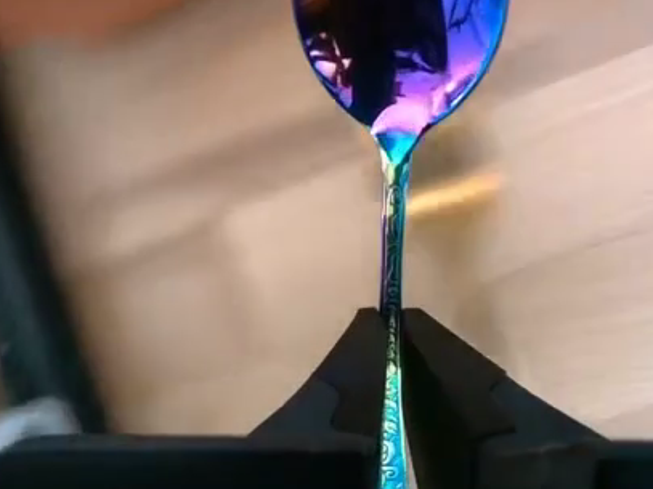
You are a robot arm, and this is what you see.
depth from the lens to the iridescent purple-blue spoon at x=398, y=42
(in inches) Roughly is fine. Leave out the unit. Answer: 4
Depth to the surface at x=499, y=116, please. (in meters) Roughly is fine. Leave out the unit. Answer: 0.14
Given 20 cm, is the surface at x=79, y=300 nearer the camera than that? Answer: Yes
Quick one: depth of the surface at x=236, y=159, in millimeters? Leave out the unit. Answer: 147
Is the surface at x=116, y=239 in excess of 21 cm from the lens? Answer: No
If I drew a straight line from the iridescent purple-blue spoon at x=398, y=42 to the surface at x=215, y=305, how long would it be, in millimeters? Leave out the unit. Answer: 89
